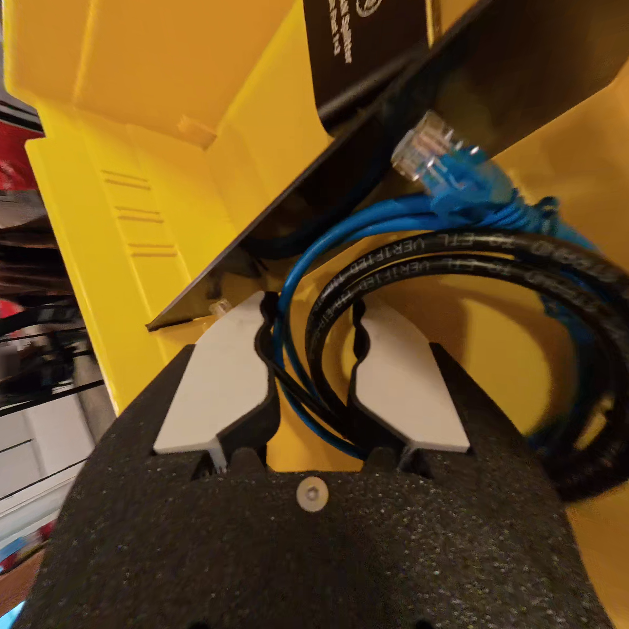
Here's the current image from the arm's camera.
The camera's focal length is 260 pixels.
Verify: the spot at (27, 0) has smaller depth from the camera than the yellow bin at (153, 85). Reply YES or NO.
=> YES
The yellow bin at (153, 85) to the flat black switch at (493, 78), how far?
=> 18.2 cm
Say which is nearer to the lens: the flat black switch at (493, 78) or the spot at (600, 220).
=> the flat black switch at (493, 78)
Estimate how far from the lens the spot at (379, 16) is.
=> 10.0 cm
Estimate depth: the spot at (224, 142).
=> 19.2 cm
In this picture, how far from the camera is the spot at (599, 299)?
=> 6.1 cm
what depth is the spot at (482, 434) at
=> 6.4 cm
